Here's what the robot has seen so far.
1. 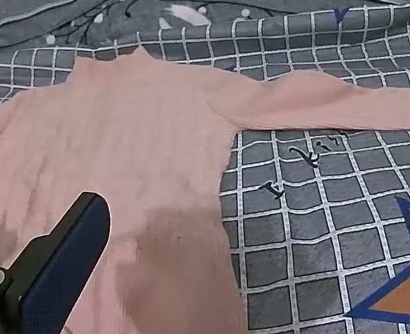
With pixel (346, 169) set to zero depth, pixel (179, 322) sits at -0.09 metres.
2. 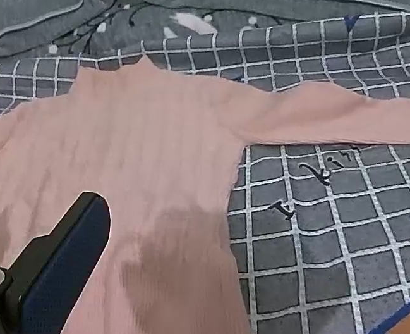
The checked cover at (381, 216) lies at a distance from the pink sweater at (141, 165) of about 0.27 metres.
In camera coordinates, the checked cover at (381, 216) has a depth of 0.34 metres.
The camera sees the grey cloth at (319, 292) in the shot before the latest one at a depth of 0.30 metres.
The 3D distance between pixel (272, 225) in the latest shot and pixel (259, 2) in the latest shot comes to 0.39 metres.
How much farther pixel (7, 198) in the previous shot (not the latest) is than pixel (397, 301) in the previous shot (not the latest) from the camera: 0.16 metres.
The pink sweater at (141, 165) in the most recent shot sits 0.46 metres from the camera.
